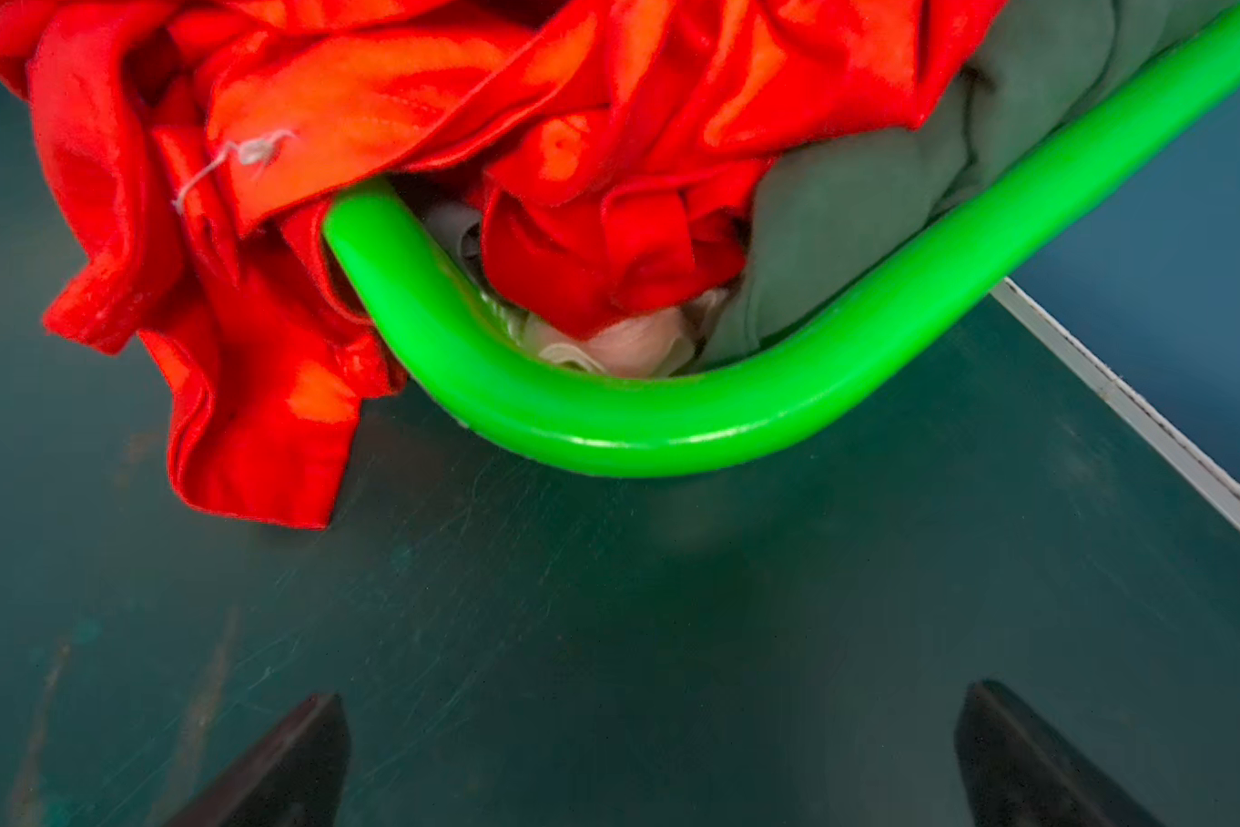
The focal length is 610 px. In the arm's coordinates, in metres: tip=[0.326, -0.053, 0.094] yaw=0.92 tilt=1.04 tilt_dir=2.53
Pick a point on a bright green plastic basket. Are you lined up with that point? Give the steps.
Bright green plastic basket: pixel (707, 422)
Going straight down, the gripper lands at: (643, 764)
Error right in the picture ≈ 0.017 m
Error up in the picture ≈ 0.049 m
Picture right, in the arm's axes = (cos(yaw), sin(yaw)) = (cos(0.92), sin(0.92)) = (0.606, 0.796)
Picture up, in the arm's axes = (-sin(yaw), cos(yaw)) = (-0.796, 0.606)
Move = error right × picture right + error up × picture up = 0.017 × (0.606, 0.796) + 0.049 × (-0.796, 0.606) = (-0.029, 0.043) m
New position = tip + move = (0.326, -0.053) + (-0.029, 0.043) = (0.297, -0.010) m
Distance to move = √((-0.029)² + 0.043²) = 0.052 m
Lined up (within 0.02 m)? 0.052 ≥ 0.02, so no
